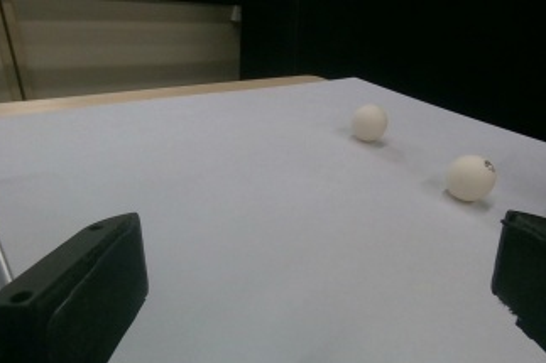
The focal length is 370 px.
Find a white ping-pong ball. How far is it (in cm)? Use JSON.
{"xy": [472, 173], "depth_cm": 30.0}
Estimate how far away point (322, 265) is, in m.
0.223
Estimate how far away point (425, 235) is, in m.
0.267
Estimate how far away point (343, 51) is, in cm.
109.8
